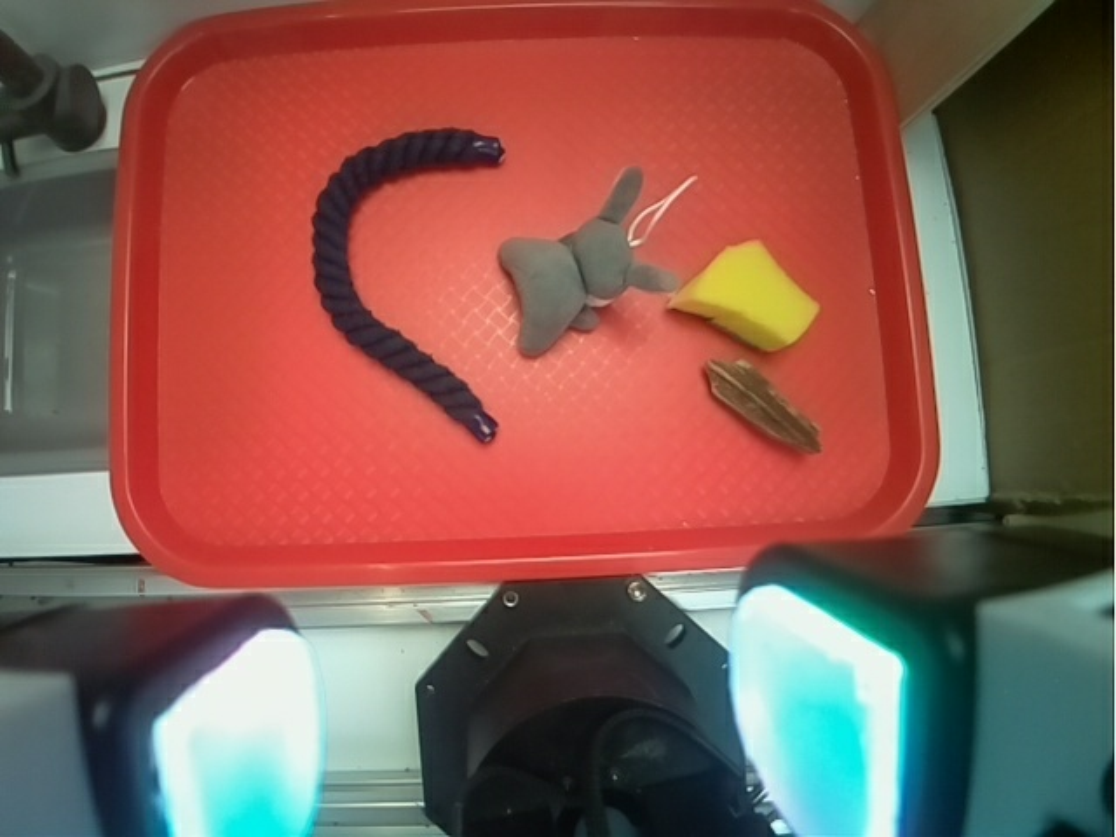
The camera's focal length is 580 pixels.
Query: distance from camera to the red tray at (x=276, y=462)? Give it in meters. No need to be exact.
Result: It's about 0.29 m away.
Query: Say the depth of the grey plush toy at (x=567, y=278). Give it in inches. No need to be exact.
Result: Somewhere near 10 in.
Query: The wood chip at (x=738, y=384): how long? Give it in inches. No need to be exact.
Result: That's around 3 in.
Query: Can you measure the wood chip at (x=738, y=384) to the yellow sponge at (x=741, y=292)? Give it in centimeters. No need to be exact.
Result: I'd say 4 cm.
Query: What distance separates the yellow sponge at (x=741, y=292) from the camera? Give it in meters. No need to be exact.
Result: The depth is 0.27 m.
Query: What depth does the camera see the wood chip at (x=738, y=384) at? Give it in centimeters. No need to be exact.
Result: Looks like 28 cm.
